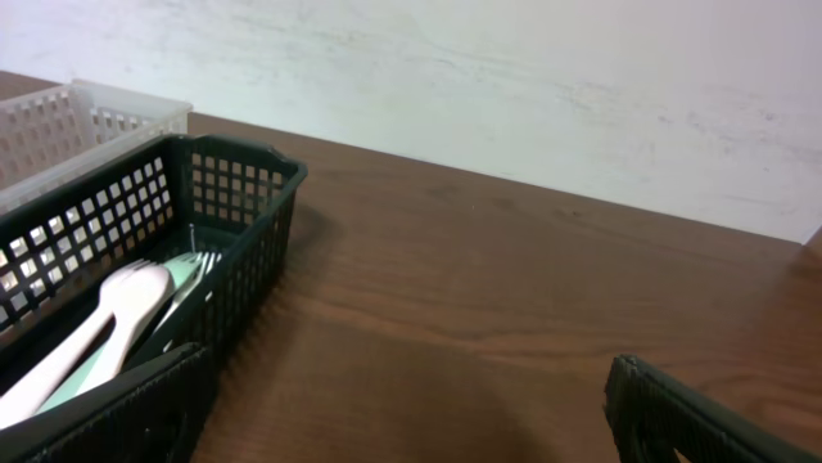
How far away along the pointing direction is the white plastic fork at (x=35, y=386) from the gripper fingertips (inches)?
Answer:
~3.8 inches
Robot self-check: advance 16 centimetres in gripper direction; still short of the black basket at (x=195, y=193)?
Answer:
yes
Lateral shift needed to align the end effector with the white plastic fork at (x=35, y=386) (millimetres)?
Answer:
left 204 millimetres
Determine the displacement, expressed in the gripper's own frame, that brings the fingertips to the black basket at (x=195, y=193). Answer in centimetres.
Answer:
left 18.7 centimetres, then down 5.1 centimetres, then forward 27.2 centimetres
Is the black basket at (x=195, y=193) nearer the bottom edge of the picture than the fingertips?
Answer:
no
